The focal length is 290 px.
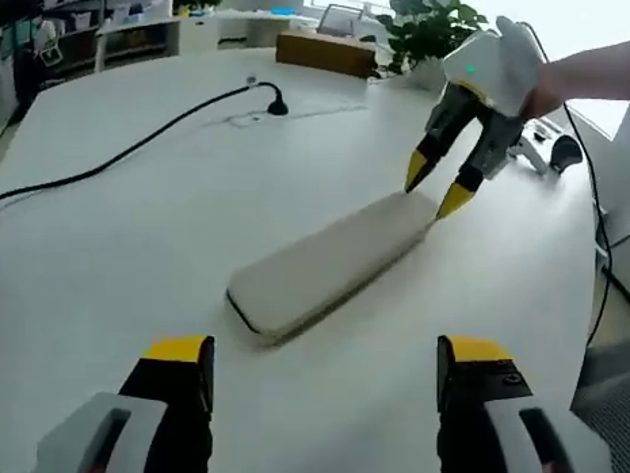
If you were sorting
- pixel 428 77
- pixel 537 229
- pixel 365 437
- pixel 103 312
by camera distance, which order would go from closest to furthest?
pixel 365 437
pixel 103 312
pixel 537 229
pixel 428 77

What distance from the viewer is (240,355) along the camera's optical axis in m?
0.191

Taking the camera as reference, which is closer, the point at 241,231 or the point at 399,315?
the point at 399,315

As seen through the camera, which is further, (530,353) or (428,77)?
(428,77)

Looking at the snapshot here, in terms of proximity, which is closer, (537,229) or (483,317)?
(483,317)

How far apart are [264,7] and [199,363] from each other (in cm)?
532.7

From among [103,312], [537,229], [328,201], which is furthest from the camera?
[537,229]

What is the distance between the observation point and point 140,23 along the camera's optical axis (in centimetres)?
173.2

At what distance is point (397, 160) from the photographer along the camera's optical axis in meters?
0.420

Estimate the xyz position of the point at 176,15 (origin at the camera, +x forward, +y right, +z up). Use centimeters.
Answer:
(197.8, -145.4, 212.9)

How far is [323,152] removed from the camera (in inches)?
15.71

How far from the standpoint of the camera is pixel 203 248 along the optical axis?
252 millimetres

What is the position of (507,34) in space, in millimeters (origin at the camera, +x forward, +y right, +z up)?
(134, 139, 145)

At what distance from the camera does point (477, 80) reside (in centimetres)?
16.8

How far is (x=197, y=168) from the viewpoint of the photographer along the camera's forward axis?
1.082ft

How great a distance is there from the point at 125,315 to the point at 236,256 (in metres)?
0.115

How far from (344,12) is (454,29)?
239.9 cm

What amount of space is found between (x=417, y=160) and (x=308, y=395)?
0.244 m

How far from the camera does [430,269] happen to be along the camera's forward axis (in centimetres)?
27.4

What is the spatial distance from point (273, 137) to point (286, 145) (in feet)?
0.102

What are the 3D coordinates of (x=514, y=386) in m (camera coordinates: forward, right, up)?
(0.064, 0.060, -0.049)

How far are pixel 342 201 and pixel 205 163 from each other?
18.0 cm

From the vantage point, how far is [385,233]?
0.262 m
